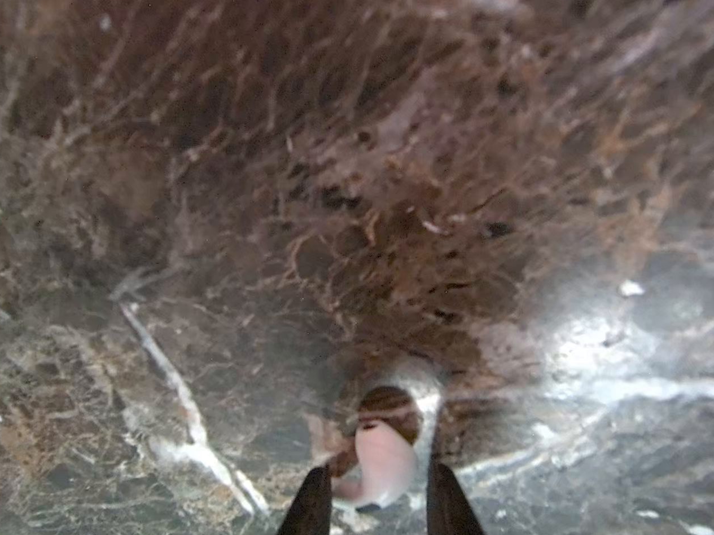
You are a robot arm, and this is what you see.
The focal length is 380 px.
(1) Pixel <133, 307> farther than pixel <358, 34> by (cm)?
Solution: 3.4
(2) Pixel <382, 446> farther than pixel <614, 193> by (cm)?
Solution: 2.6
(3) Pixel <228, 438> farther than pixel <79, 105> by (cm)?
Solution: 2.6
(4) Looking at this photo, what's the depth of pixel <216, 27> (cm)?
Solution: 7.2
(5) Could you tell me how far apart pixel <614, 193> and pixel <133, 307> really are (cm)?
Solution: 11.1
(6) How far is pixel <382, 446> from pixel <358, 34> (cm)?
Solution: 8.3
